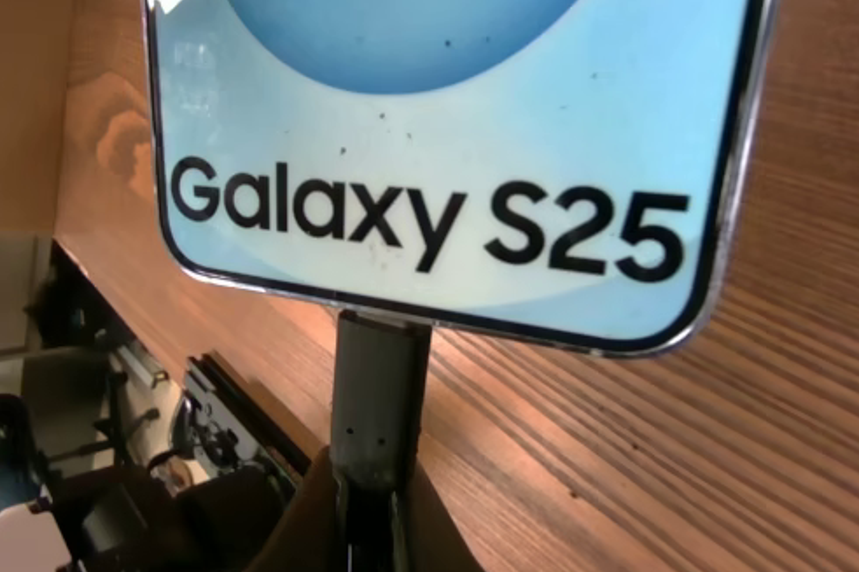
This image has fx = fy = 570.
Shift needed to aim at the phone, excluding any forward motion in m? A rough figure will do. Return JSON. Use signs: + is right and up.
Answer: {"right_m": 0.01, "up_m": 0.06}
